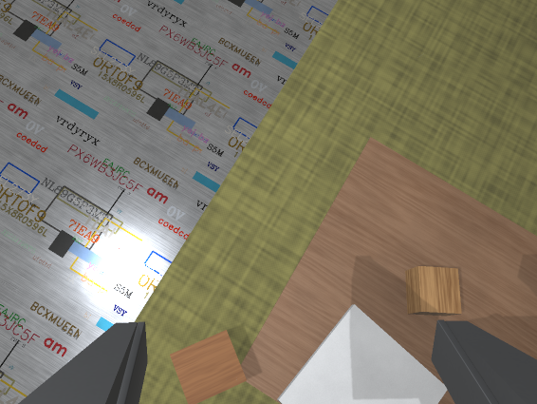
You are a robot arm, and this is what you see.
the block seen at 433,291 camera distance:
440mm
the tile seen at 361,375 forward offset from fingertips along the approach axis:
260mm
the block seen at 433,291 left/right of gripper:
right
